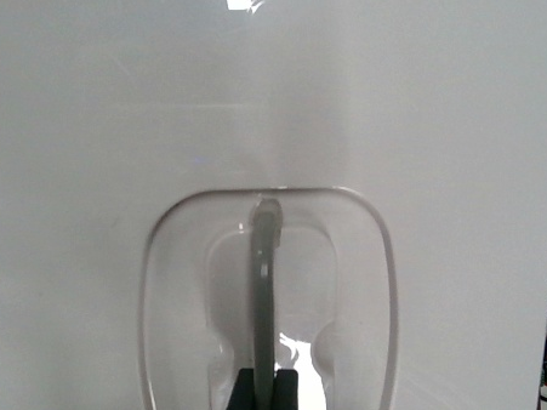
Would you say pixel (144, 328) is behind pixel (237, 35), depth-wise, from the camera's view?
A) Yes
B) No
A) Yes
